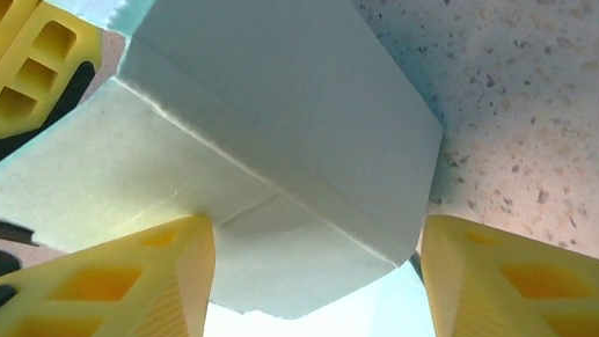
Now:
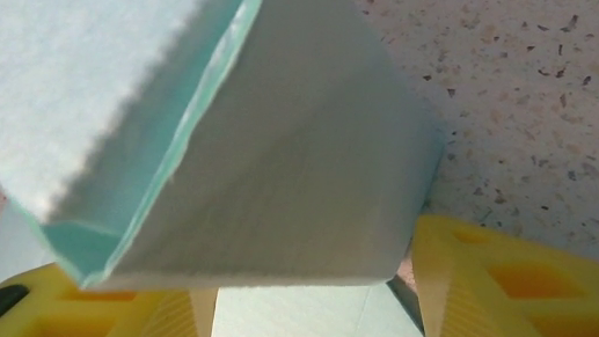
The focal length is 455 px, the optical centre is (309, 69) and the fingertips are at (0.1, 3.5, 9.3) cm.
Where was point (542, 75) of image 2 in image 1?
out of view
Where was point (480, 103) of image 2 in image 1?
[470, 5]
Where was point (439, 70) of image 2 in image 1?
out of view
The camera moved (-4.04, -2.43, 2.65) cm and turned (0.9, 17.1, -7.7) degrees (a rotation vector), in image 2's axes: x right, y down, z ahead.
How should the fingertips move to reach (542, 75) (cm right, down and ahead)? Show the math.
In image 1: out of view, so can't triangulate
Depth by eye ≈ 12.5 cm
Right of the camera = (x − centre x) × depth / focal length = (542 − 309) × 12.5 / 455 = 6.4 cm
Down from the camera = (y − centre y) × depth / focal length = (75 − 69) × 12.5 / 455 = 0.2 cm
Offset = (right, down, depth) − fingertips = (6.4, 0.2, 12.5) − (0.1, 3.5, 9.3) = (6.3, -3.3, 3.2) cm
Between the fingers? no
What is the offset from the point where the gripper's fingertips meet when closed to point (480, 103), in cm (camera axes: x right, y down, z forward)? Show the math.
In image 1: (470, 5)
Lens distortion: small
With the camera's turn undone = (470, 5) rotated by (-0.9, -17.1, 7.7) degrees = (334, 28)
Parallax in x = 334 − 480 = -146 px
Pixels from centre = 334 − 309 = 25 px
Depth = (focal length × move right − pixels from centre × move ahead) / parallax = (455 × (-4.04) − 25 × 2.65) / (-146) = (-1838.2 − 66.25) / (-146) = -1904.45 / (-146) = 13.0 cm
Right of the camera = (x − centre x) × depth / focal length = (480 − 309) × 13.0 / 455 = 4.9 cm
Down from the camera = (y − centre y) × depth / focal length = (103 − 69) × 13.0 / 455 = 1.0 cm
Offset = (right, down, depth) − fingertips = (4.9, 1.0, 13.0) − (0.1, 3.5, 9.3) = (4.8, -2.5, 3.7) cm
Between the fingers? no
